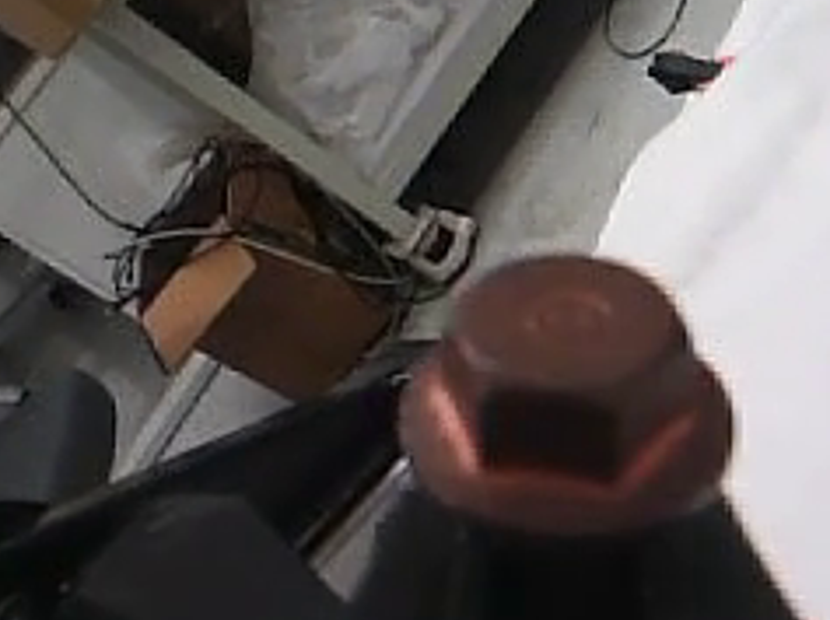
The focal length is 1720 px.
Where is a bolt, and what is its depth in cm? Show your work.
Location: (562, 415)
Opposite edges: (407, 395), (723, 395)
Span in the image = 723 - 407 = 316 px
True span ≈ 1.9 cm
Depth = focal length · true span / span in the image = 1720 · 1.9 / 316 = 10.3 cm
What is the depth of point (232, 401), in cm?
293.1
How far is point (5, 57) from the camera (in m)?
2.579
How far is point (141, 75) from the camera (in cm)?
278.0
